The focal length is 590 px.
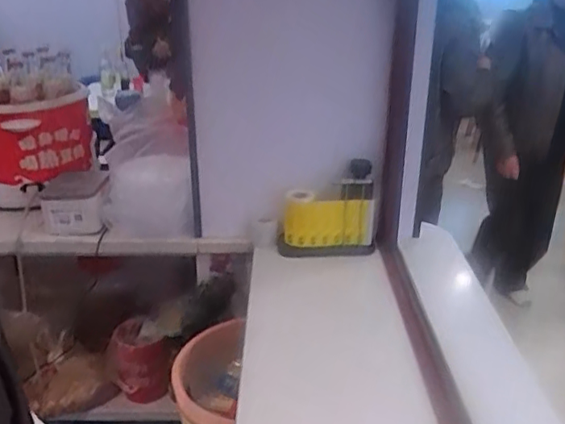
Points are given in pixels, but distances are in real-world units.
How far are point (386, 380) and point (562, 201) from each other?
2.122m

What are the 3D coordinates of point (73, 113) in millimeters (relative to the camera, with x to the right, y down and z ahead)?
(-367, -173, 1034)

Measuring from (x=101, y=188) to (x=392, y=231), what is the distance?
521 mm

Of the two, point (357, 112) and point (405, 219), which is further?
point (405, 219)

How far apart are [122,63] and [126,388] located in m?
1.027

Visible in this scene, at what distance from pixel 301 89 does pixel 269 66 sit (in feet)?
0.292

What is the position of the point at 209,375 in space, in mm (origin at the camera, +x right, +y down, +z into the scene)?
(-122, 274, 989)

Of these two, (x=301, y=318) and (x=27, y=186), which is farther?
(x=27, y=186)

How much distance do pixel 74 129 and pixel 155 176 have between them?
0.609 ft

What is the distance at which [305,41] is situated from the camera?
103.4 centimetres

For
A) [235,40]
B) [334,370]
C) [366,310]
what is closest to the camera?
[334,370]

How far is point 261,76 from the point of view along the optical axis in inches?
45.39

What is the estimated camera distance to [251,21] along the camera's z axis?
1127 mm

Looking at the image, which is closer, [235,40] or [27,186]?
[27,186]

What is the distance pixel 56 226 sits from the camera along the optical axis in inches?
38.80

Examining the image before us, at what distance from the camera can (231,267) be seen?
3.478 feet

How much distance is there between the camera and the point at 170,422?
129.1 cm

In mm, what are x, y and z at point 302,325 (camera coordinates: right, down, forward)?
(29, 160, 834)

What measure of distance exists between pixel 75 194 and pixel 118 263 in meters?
0.265

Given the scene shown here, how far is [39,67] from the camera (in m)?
1.014

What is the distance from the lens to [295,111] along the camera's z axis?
1078 mm

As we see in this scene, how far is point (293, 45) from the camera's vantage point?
42.41 inches

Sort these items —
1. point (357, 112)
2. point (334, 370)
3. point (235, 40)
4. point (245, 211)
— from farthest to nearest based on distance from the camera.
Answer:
point (235, 40) → point (245, 211) → point (357, 112) → point (334, 370)
